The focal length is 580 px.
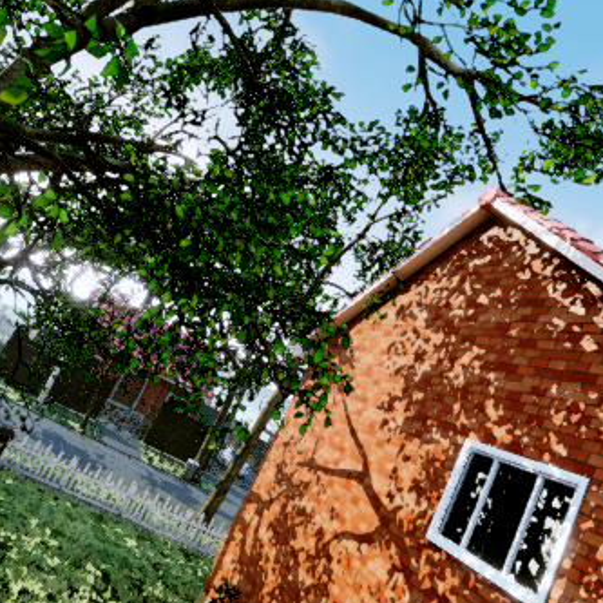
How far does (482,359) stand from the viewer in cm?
866

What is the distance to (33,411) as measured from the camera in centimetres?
2706

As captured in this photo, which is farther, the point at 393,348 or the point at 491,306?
the point at 393,348

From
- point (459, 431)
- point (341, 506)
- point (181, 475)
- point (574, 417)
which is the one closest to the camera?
point (574, 417)

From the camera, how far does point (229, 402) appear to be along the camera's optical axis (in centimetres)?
3214

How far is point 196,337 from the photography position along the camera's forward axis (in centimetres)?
695

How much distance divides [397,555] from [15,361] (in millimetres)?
28024

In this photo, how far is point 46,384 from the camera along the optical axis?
28.0m

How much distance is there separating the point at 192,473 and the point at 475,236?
23.6 m

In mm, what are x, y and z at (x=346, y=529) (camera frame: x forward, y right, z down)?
(9496, 687, 3634)

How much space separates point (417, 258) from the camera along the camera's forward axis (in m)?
11.5

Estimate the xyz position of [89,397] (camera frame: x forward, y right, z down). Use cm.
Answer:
(3187, -1195, 534)

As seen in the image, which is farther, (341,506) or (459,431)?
(341,506)

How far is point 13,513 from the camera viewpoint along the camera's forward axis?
13.8m

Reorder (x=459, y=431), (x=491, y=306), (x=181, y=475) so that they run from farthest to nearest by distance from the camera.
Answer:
(x=181, y=475) > (x=491, y=306) > (x=459, y=431)

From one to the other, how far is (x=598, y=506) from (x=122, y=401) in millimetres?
35445

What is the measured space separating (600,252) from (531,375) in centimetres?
174

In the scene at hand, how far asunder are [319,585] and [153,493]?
16.1m

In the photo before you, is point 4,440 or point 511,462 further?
point 4,440

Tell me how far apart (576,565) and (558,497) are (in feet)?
2.83

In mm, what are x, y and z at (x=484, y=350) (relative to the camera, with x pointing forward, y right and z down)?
(8728, 2637, 697)

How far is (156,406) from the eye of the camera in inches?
1520

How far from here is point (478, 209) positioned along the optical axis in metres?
10.3
